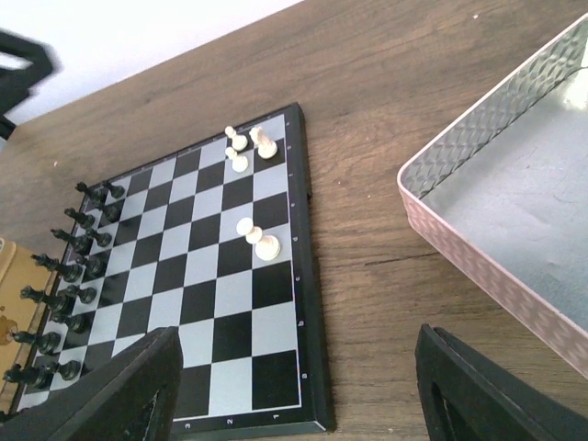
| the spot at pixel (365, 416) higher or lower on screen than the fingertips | Lower |
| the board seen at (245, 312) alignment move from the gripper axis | Left: 36 millimeters; down: 94 millimeters |
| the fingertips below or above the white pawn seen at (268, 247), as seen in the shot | Below |
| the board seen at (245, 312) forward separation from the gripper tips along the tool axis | 129 millimeters |
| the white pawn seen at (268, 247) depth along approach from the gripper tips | 156 millimeters |
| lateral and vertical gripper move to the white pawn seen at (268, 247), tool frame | Left: 21 millimeters; down: 57 millimeters |
